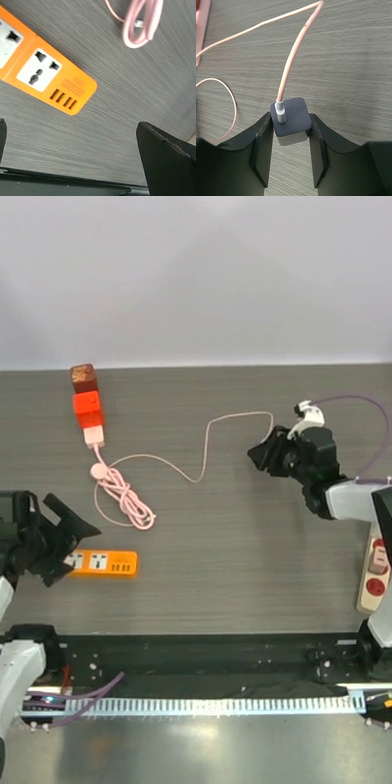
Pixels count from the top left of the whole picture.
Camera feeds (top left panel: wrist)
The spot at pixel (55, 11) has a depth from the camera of 21.3 cm.
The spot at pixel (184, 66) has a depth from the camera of 41.7 cm.
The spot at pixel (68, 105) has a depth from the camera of 24.6 cm.
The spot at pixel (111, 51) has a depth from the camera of 28.6 cm.
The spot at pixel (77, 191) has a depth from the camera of 42.3 cm.
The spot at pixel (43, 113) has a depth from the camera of 27.3 cm.
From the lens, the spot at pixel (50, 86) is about 21.7 cm away.
